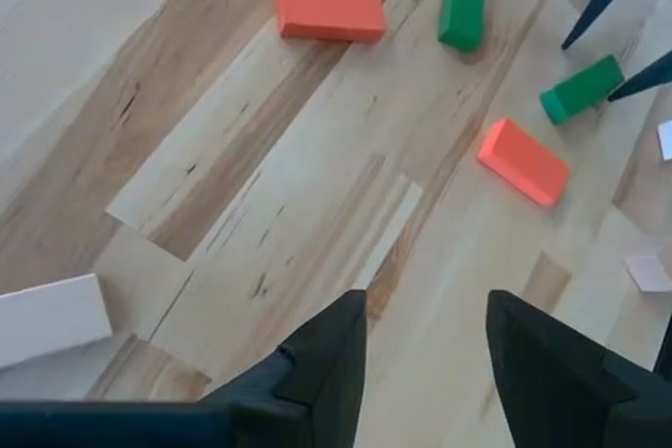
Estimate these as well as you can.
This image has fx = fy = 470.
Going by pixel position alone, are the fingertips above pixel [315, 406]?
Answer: yes
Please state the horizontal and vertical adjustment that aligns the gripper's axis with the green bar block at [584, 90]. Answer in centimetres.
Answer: 13.1 cm right, 3.8 cm up
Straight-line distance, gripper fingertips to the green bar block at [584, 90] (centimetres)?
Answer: 29.2 cm
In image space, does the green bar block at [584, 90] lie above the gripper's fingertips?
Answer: yes
